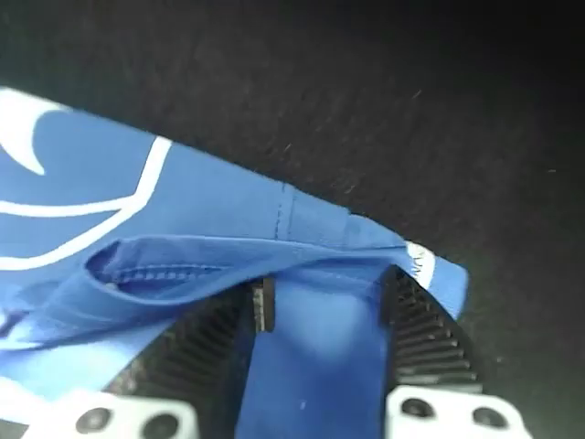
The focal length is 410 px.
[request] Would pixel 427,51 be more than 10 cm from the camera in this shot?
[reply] Yes.
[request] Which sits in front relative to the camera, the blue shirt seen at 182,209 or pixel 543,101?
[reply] blue shirt seen at 182,209
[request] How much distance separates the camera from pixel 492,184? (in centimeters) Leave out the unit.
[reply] 18.3
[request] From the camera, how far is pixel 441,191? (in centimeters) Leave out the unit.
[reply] 18.0
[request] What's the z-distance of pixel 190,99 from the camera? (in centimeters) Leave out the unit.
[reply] 16.5
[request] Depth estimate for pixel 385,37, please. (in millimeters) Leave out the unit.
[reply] 173
